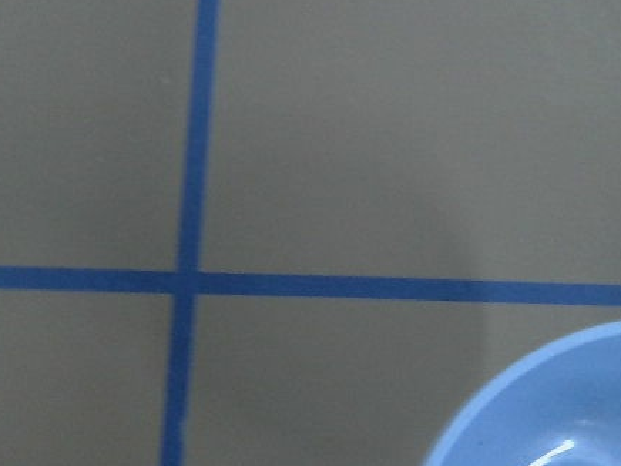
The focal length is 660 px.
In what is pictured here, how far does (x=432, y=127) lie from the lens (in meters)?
0.298

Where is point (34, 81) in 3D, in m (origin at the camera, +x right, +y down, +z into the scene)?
(-0.119, -0.065, 0.295)

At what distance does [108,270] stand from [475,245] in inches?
6.32

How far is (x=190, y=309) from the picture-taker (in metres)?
0.288

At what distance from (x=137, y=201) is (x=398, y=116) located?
0.121 meters

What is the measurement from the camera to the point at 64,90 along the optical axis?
0.967 feet

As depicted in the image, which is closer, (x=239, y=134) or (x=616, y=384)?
(x=616, y=384)

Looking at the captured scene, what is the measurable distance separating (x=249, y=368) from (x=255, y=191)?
77 mm

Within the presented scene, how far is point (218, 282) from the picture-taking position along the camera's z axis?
0.290 metres

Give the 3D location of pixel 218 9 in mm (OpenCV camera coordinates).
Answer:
(-41, -99, 300)

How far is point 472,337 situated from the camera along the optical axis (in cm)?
29.1

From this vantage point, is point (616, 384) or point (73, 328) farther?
point (73, 328)

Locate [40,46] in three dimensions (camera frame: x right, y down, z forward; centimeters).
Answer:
(-11.7, -8.1, 29.6)

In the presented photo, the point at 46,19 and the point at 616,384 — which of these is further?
the point at 46,19

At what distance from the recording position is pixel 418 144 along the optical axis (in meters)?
0.297

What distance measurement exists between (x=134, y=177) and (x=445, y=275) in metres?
0.143

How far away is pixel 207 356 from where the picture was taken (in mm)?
287

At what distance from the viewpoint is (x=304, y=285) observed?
0.954 ft

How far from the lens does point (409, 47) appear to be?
301 millimetres

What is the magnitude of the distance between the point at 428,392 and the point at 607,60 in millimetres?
174

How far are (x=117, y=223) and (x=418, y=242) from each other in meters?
0.131
